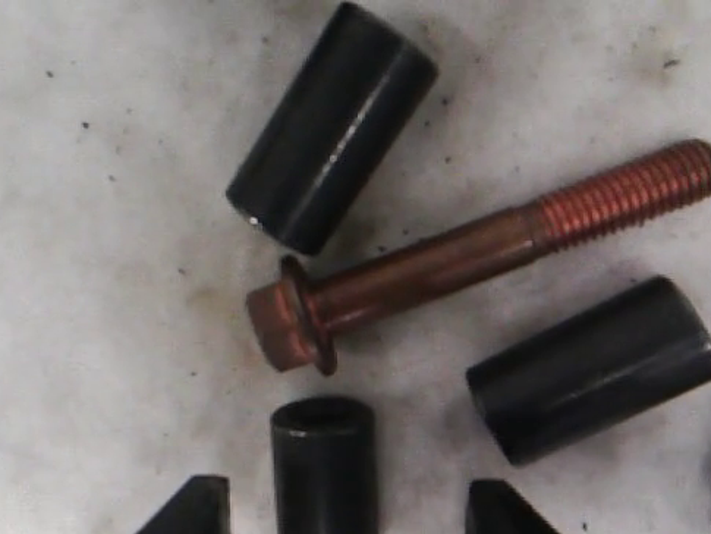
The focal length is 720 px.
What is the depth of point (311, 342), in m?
0.112
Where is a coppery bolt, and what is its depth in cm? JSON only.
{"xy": [481, 257], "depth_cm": 11.1}
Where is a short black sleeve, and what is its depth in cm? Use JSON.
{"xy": [323, 506], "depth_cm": 11.9}
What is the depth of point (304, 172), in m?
0.105
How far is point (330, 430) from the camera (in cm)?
11.7
